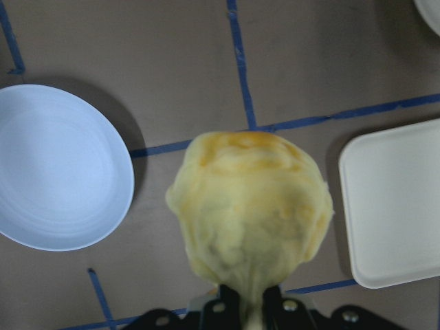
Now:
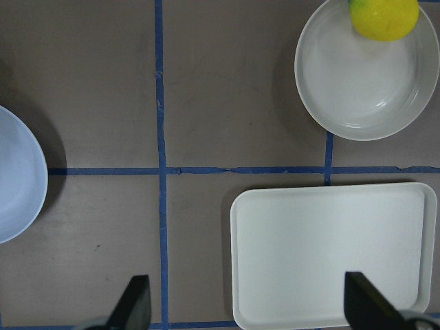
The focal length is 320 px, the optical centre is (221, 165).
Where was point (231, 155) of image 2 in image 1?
[332, 99]
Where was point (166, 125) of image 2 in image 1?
[250, 77]
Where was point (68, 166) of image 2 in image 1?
[147, 145]
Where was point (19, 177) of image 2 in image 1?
[97, 167]
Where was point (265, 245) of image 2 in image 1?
[381, 195]
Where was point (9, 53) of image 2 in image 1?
[53, 26]
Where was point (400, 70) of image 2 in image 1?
out of view
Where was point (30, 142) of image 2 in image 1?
[102, 127]
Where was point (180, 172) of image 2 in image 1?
[274, 129]
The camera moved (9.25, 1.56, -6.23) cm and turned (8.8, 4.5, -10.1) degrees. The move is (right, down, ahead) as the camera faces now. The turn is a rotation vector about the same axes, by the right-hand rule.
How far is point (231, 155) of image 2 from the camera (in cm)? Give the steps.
Same point in image 1: (332, 99)
Lens distortion: small
Corrected for the turn = (332, 99) rotated by (-8.8, -4.5, 10.1) degrees = (308, 167)
Parallax in x = 308 - 231 = 77 px
Pixels from centre = 308 - 221 = 87 px
Depth = (focal length × move right - pixels from centre × move ahead) / parallax = (320 × 9.25 - 87 × (-6.23)) / 77 = (2960 - (-542.01)) / 77 = 3502.01 / 77 = 45.5 cm
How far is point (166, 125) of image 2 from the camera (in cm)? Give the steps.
Same point in image 1: (250, 77)
Lens distortion: small
Corrected for the turn = (250, 77) rotated by (-8.8, -4.5, 10.1) degrees = (235, 132)
Parallax in x = 235 - 166 = 69 px
Pixels from centre = 235 - 221 = 14 px
Depth = (focal length × move right - pixels from centre × move ahead) / parallax = (320 × 9.25 - 14 × (-6.23)) / 69 = (2960 - (-87.22)) / 69 = 3047.22 / 69 = 44.2 cm
